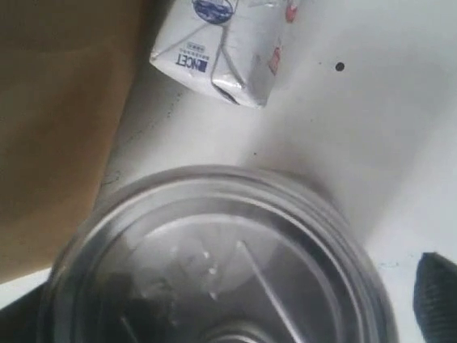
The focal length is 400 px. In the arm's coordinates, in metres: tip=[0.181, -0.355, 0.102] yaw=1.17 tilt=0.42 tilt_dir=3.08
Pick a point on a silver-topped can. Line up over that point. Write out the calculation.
Silver-topped can: at (217, 275)
Going straight down, the gripper lands at: (263, 282)
Gap right in the picture ≈ -0.005 m
Gap up in the picture ≈ 0.010 m
Picture right, in the arm's axes = (cos(yaw), sin(yaw)) = (cos(1.17), sin(1.17)) = (0.390, 0.921)
Picture up, in the arm's axes = (-sin(yaw), cos(yaw)) = (-0.921, 0.390)
Move = gap right × picture right + gap up × picture up = -0.005 × (0.390, 0.921) + 0.010 × (-0.921, 0.390) = (-0.011, -0.001) m
Goal = tip + move = (0.181, -0.355) + (-0.011, -0.001) = (0.170, -0.356) m
Distance to move = √((-0.011)² + (-0.001)²) = 0.011 m
Lined up before moving (within 0.02 m)? 0.011 < 0.02, so yes
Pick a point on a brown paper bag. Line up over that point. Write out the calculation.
Brown paper bag: at (57, 120)
Going straight down, the gripper lands at: (263, 282)
Gap right in the picture ≈ -0.074 m
Gap up in the picture ≈ 0.052 m
Picture right, in the arm's axes = (cos(yaw), sin(yaw)) = (cos(1.17), sin(1.17)) = (0.390, 0.921)
Picture up, in the arm's axes = (-sin(yaw), cos(yaw)) = (-0.921, 0.390)
Move = gap right × picture right + gap up × picture up = -0.074 × (0.390, 0.921) + 0.052 × (-0.921, 0.390) = (-0.077, -0.048) m
Goal = tip + move = (0.181, -0.355) + (-0.077, -0.048) = (0.104, -0.403) m
Distance to move = √((-0.077)² + (-0.048)²) = 0.091 m
Lined up before moving (within 0.02 m)? 0.091 ≥ 0.02, so no
